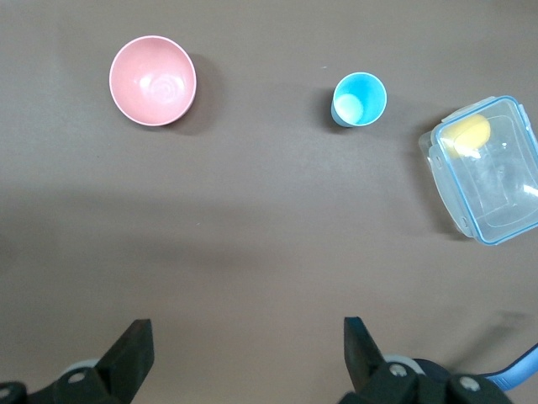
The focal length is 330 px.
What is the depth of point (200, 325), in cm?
57.9
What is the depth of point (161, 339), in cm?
58.2
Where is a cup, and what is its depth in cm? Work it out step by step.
Location: (359, 98)
Endpoints: (358, 72), (358, 125)
Size in pixels = 125 - 72 = 53 px
Physical size ≈ 8.3 cm
Distance from the camera = focal length · physical size / size in pixels = 330 · 8.3 / 53 = 51.7 cm
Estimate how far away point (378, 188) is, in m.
0.551
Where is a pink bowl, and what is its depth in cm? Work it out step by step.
Location: (152, 80)
Endpoints: (152, 35), (152, 125)
Size in pixels = 125 - 35 = 90 px
Physical size ≈ 13.5 cm
Distance from the camera = focal length · physical size / size in pixels = 330 · 13.5 / 90 = 49.5 cm
